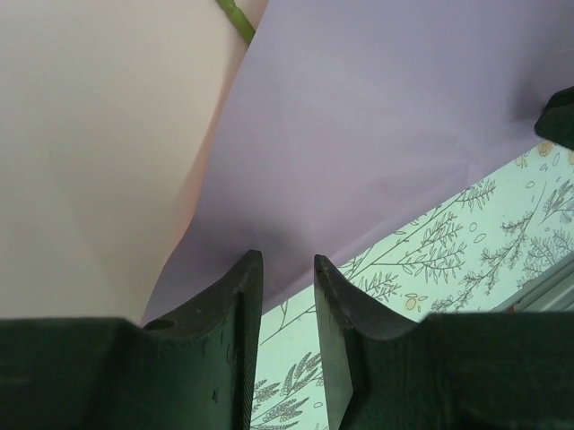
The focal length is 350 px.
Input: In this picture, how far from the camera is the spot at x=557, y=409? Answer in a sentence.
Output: The spot at x=557, y=409 has a depth from the camera of 2.8 cm.
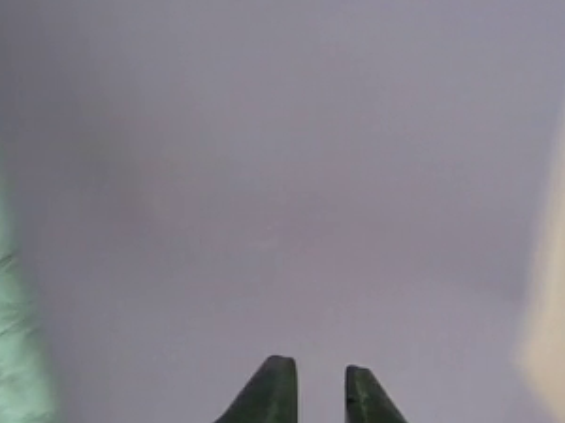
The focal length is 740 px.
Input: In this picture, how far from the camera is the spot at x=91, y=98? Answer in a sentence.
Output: The spot at x=91, y=98 has a depth from the camera of 24.8 cm.
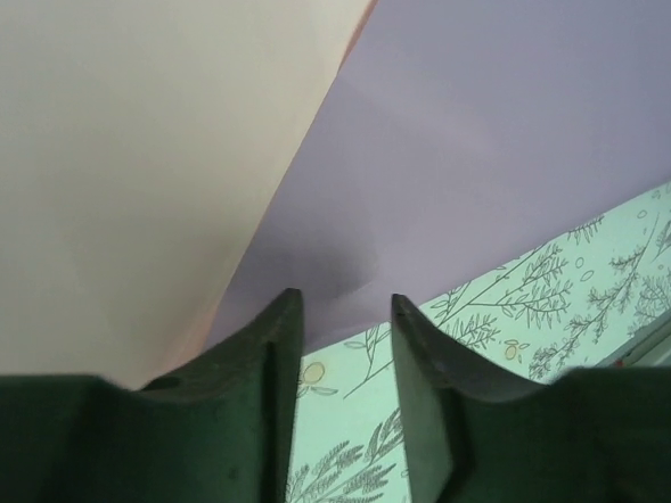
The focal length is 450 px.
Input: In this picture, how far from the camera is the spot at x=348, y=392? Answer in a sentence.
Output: The spot at x=348, y=392 has a depth from the camera of 17.5 cm.
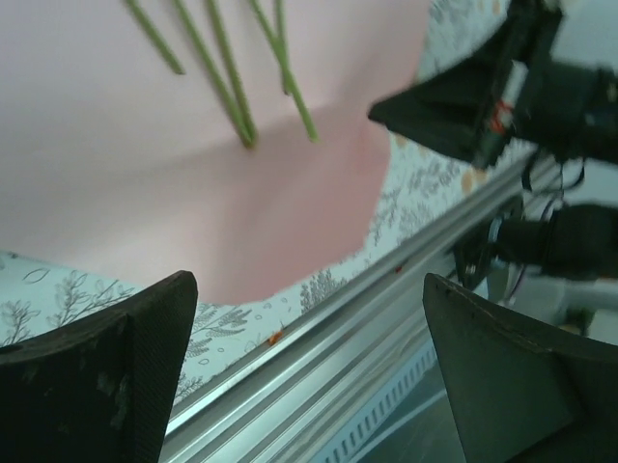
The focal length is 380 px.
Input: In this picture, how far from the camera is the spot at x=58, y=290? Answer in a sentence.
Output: The spot at x=58, y=290 has a depth from the camera of 18.9 cm.
